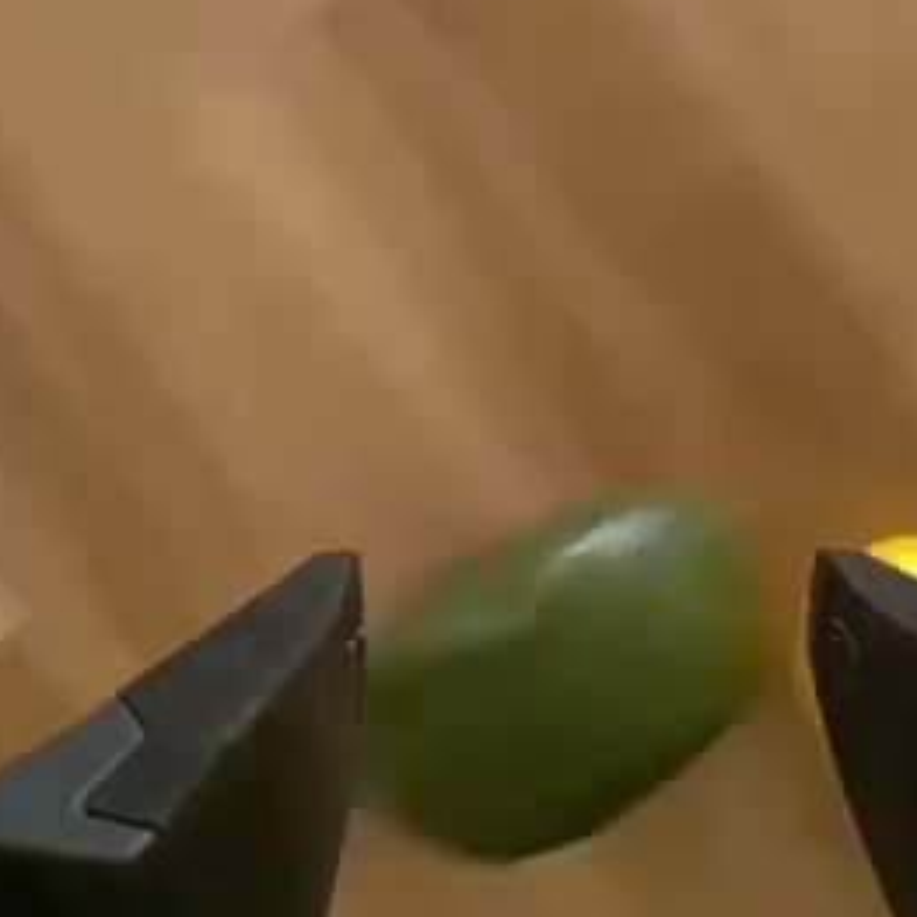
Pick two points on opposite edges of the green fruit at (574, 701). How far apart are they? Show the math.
Real size ≈ 4.6 cm
Edges: (493, 544), (630, 809)
Apparent size = √((630 − 493)² + (809 − 544)²) = 298 px
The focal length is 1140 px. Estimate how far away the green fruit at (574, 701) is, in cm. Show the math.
Depth = focal length × real size ÷ apparent size = 1140 × 4.6 ÷ 298 = 17.6 cm
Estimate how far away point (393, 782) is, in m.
0.18
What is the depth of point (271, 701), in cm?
7.4
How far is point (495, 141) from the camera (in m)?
0.21
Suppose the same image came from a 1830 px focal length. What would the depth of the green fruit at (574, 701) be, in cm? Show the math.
Depth = focal length × real size ÷ apparent size = 1830 × 4.6 ÷ 298 = 28.2 cm
